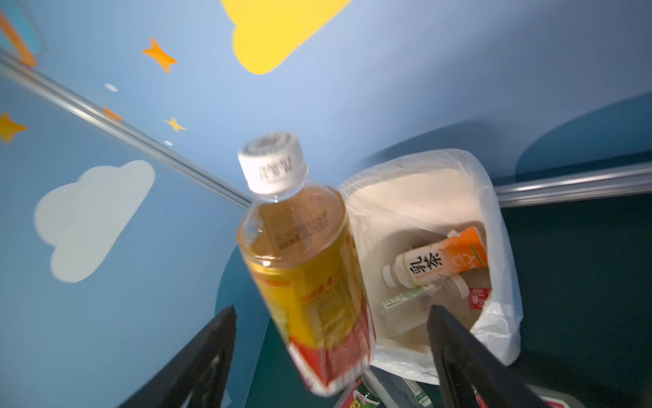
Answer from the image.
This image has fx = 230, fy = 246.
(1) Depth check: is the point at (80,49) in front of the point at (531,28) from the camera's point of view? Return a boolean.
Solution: False
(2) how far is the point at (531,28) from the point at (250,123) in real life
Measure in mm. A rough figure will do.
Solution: 451
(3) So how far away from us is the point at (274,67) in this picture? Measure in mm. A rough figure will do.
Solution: 356
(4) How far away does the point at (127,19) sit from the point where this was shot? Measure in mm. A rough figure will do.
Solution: 340
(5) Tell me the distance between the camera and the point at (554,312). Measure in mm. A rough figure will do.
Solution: 375
